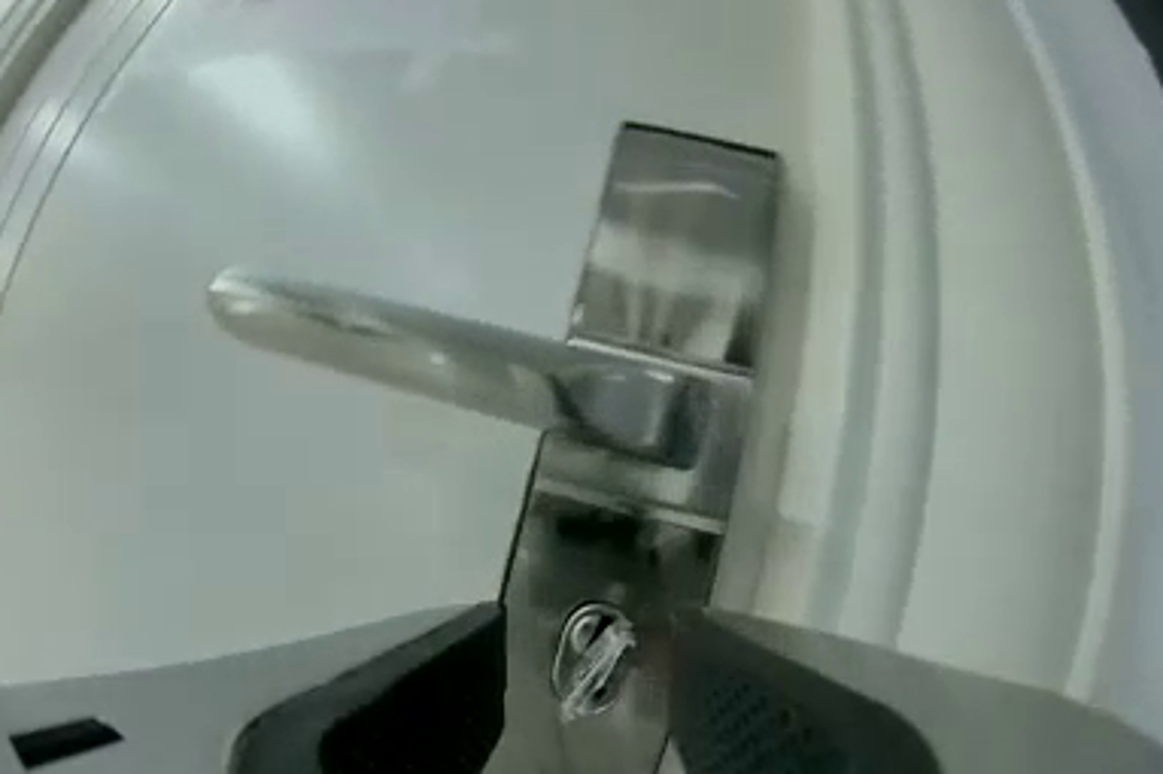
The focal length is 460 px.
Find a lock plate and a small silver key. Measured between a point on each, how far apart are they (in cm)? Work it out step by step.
Lock plate: pixel (657, 292), depth ≈ 16.2 cm
Small silver key: pixel (593, 651), depth ≈ 13.3 cm
Offset across the image ≈ 12.0 cm
Depth offset = 16.2 - 13.3 = 2.9 cm
Total distance = √(offset across the image² + depth offset²) = √(12.0² + 2.9²) = 12.3 cm
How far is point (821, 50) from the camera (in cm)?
17.7
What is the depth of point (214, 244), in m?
0.18
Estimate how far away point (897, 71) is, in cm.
14.6
